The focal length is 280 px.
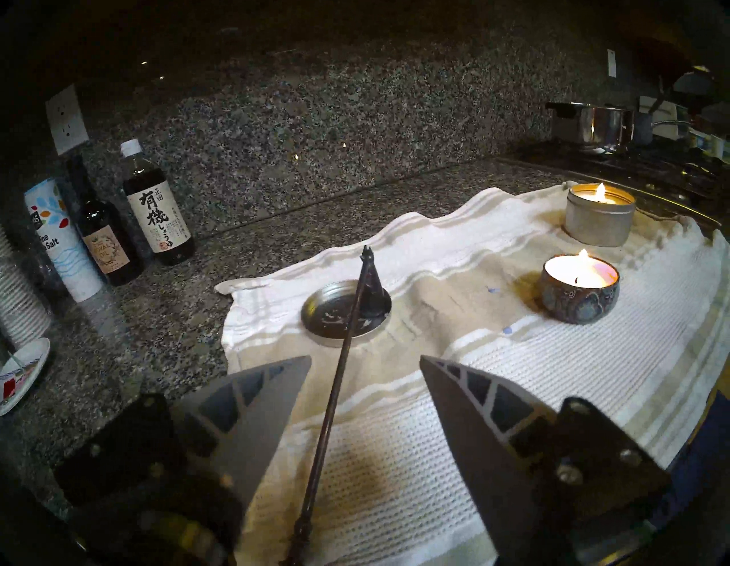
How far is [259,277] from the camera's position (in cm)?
33.7

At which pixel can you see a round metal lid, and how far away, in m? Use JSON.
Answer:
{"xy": [327, 320], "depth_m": 0.246}

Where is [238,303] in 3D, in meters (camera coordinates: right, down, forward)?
(-0.136, 0.021, 0.293)

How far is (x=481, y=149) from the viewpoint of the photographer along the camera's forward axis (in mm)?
691

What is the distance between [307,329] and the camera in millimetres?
243

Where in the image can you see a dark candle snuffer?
[371,293]

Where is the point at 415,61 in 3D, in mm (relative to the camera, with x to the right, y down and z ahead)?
(107, -466, 523)

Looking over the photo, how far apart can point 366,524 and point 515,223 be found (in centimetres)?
36.2

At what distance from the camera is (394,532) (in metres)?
0.112

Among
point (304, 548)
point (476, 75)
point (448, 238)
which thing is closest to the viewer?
point (304, 548)

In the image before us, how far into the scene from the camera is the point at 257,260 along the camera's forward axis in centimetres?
39.1

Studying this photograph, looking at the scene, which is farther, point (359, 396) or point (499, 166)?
point (499, 166)

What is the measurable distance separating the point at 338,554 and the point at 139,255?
1.735 feet

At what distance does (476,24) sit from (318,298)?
73.5 centimetres

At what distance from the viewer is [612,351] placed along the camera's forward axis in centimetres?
16.8

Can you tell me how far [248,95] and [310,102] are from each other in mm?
113

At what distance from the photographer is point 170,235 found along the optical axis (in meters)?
0.409

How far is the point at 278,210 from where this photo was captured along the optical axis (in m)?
0.553

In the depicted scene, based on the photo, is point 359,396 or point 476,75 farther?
point 476,75
